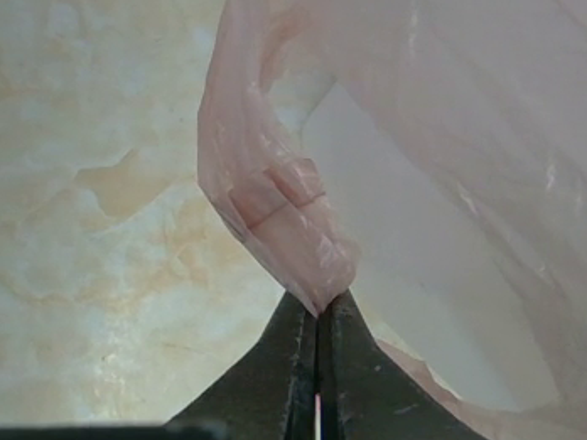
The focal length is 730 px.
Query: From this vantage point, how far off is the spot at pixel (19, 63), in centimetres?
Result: The spot at pixel (19, 63) sits about 32.8 centimetres away.
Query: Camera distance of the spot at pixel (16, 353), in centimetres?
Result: Estimated at 34.1 centimetres.
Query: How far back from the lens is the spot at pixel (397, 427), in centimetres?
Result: 8.2 centimetres.
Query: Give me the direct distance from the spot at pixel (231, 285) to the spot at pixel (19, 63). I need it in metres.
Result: About 0.143 metres.
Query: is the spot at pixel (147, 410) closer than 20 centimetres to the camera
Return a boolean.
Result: false
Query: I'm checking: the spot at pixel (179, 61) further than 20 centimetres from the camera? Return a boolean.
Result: true
